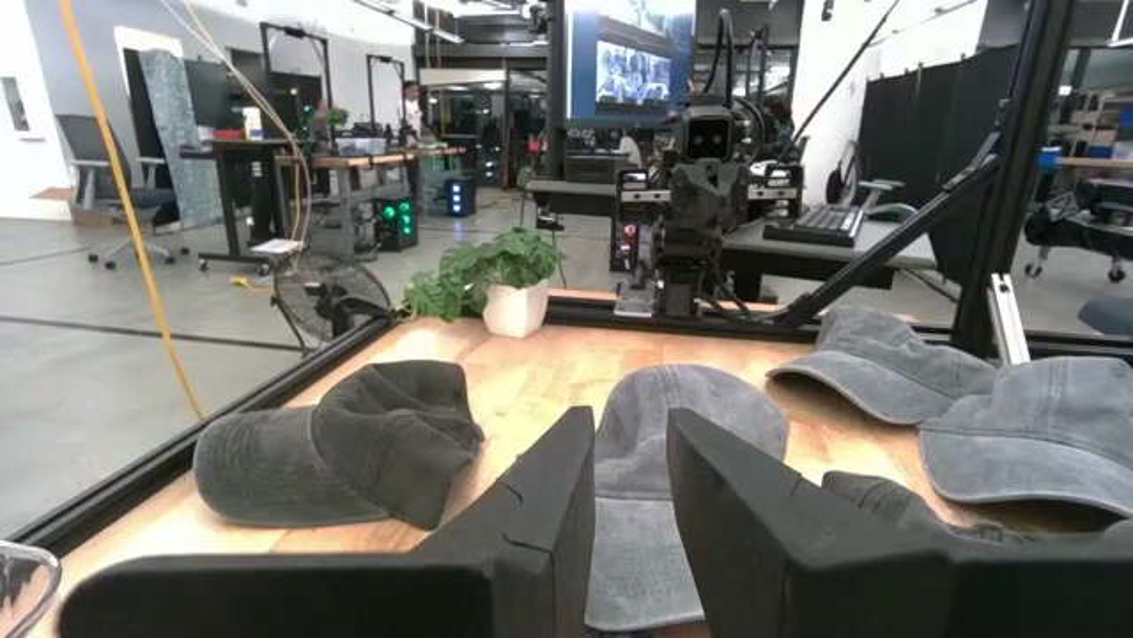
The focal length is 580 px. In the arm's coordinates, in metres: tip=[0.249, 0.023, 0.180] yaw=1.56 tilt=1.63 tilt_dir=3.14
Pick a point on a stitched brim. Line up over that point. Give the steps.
Stitched brim: at (985, 468)
Spot straight below the gripper: below the image
Gap right in the image ≈ 0.272 m
Gap up in the image ≈ 0.242 m
Image right, in the arm's axes = (cos(yaw), sin(yaw)) = (cos(1.56), sin(1.56)) = (0.011, 1.000)
Image up, in the arm's axes = (-sin(yaw), cos(yaw)) = (-1.000, 0.011)
Move = gap right × image right + gap up × image up = 0.272 × (0.011, 1.000) + 0.242 × (-1.000, 0.011) = (-0.239, 0.275) m
Target = tip + move = (0.249, 0.023) + (-0.239, 0.275) = (0.010, 0.298) m
Distance to move = √((-0.239)² + 0.275²) = 0.364 m
Already lined up (within 0.02 m)? 0.364 ≥ 0.02, so no
